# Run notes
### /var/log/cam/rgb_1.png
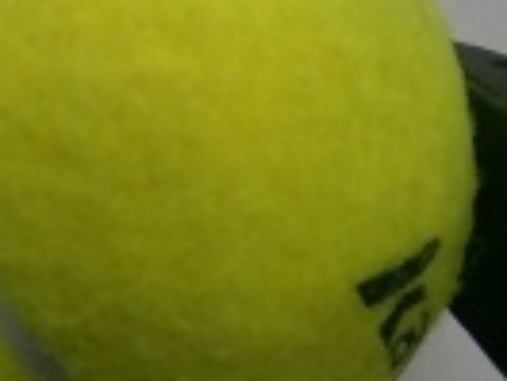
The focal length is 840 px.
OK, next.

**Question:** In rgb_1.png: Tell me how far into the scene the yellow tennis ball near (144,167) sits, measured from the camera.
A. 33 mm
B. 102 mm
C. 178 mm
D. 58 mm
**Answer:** D. 58 mm

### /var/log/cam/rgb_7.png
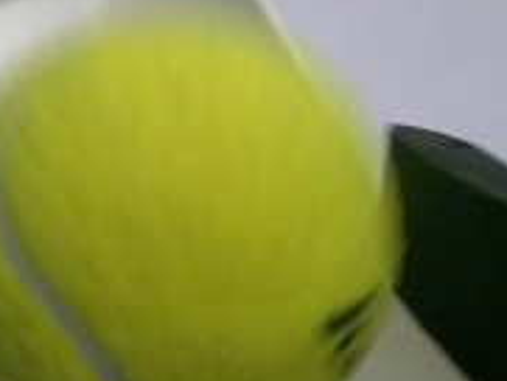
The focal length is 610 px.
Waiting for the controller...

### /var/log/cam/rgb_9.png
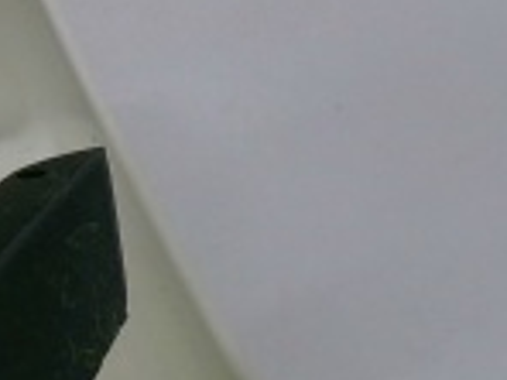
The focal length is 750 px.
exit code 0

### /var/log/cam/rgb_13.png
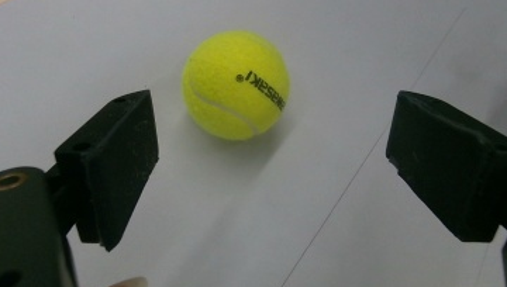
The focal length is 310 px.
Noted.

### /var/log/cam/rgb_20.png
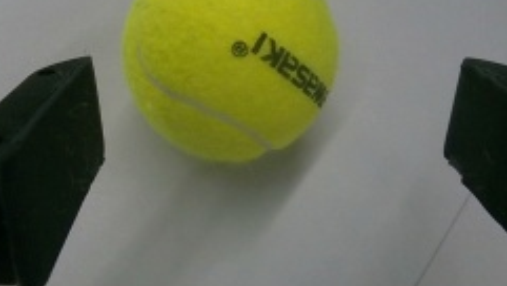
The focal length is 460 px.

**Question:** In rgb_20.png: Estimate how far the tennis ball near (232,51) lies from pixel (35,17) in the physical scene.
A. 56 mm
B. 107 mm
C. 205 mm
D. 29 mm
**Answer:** B. 107 mm

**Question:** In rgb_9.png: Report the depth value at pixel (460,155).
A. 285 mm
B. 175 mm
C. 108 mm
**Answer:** A. 285 mm

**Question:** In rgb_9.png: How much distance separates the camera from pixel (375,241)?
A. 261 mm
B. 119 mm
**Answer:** A. 261 mm

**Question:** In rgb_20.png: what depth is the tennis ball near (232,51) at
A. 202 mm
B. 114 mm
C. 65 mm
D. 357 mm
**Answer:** B. 114 mm

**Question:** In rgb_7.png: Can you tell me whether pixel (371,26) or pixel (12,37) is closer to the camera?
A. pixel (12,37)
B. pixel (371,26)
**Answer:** A. pixel (12,37)

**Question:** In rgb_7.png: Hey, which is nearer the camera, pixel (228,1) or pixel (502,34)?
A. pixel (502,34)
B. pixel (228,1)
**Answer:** B. pixel (228,1)

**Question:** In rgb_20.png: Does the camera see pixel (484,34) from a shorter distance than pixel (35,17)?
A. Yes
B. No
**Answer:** B. No

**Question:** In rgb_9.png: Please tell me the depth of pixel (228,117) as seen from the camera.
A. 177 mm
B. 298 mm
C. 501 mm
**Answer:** B. 298 mm

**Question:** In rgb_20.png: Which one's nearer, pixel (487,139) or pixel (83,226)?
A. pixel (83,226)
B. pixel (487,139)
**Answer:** B. pixel (487,139)

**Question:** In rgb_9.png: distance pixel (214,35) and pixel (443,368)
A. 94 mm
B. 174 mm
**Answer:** B. 174 mm

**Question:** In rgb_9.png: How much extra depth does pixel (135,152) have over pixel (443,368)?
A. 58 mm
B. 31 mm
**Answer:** A. 58 mm

